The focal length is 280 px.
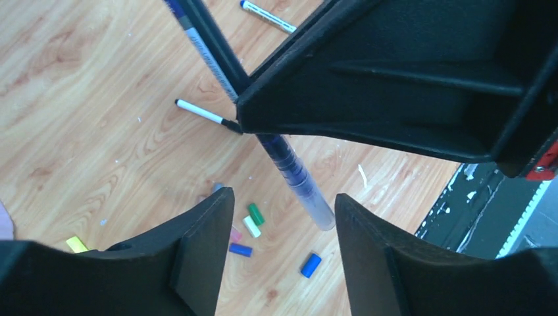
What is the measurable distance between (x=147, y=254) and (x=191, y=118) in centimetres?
35.9

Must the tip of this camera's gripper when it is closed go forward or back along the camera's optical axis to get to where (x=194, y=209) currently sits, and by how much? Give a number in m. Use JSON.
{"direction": "back", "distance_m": 0.038}

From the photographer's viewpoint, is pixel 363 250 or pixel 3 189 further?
pixel 3 189

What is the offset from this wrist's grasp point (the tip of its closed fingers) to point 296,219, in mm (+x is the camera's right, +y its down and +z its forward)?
(18, 63, 249)

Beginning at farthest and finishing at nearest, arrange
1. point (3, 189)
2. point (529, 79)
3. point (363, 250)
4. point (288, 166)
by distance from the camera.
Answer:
point (3, 189) → point (288, 166) → point (363, 250) → point (529, 79)

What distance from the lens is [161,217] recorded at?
384mm

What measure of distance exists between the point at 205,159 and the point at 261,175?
81mm

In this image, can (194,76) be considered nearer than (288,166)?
No

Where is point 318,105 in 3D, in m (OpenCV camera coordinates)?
(0.011, -0.018, 0.090)

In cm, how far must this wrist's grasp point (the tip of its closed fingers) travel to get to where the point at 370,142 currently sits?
6.8

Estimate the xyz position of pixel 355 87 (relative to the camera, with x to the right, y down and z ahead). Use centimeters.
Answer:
(2.1, -2.2, 8.5)

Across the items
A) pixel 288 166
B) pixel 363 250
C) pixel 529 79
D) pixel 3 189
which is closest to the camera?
pixel 529 79

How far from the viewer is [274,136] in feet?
0.357

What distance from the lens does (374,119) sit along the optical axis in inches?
3.64

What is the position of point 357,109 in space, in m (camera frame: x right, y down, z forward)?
(0.023, -0.016, 0.090)

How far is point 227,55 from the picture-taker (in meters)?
0.087

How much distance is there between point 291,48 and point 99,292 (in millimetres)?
76

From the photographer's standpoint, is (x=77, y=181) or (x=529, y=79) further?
(x=77, y=181)

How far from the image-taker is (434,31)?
73 mm

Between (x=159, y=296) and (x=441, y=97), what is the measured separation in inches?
3.65

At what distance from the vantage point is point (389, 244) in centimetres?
7.9

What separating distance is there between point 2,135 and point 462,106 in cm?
52.1

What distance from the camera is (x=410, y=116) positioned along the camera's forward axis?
0.297 ft

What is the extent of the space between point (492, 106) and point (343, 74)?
1.68 inches

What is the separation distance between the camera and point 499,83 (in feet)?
0.234

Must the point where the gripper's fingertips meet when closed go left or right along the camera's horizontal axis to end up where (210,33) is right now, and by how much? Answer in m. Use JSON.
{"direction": "left", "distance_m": 0.021}

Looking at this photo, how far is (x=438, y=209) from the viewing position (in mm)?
415
